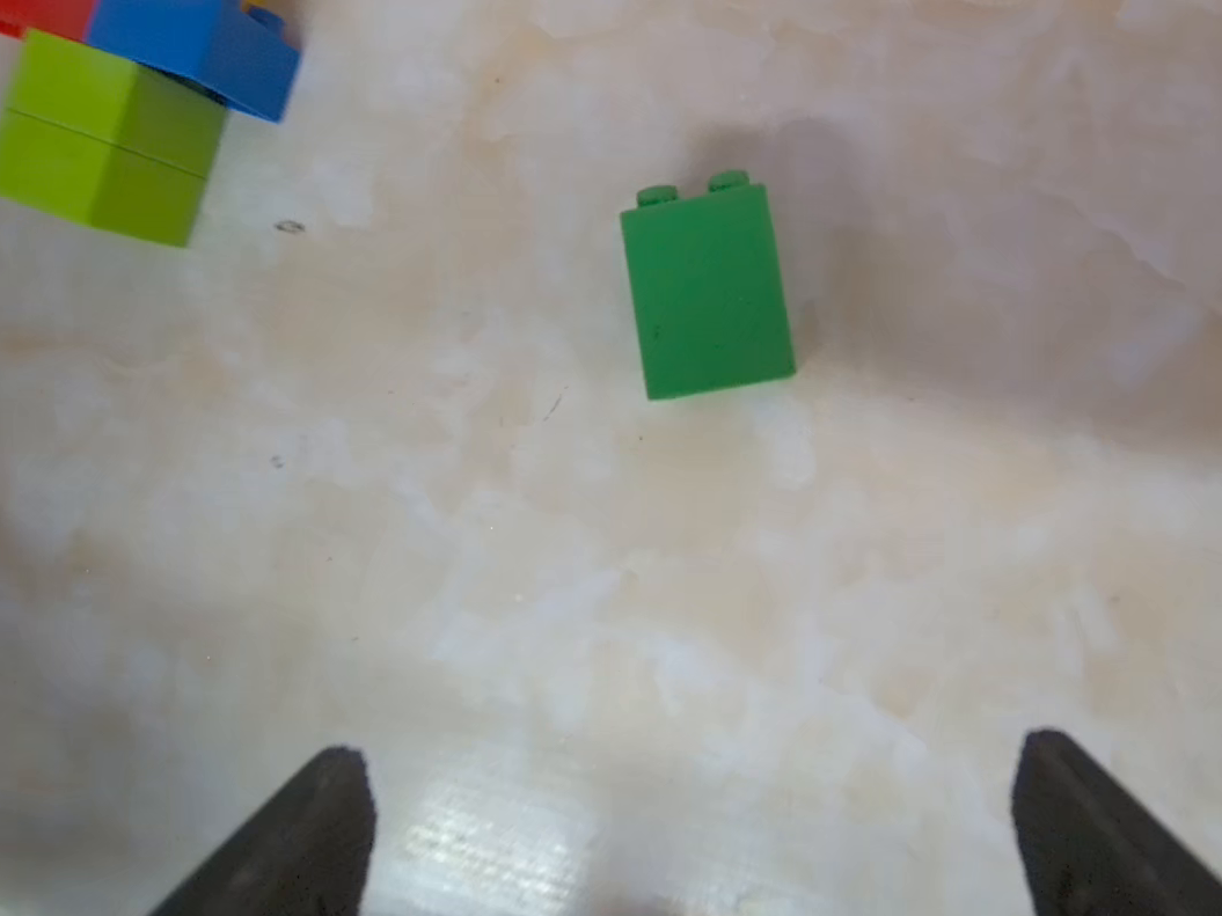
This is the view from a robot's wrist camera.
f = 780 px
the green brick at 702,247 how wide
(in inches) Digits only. 1.2
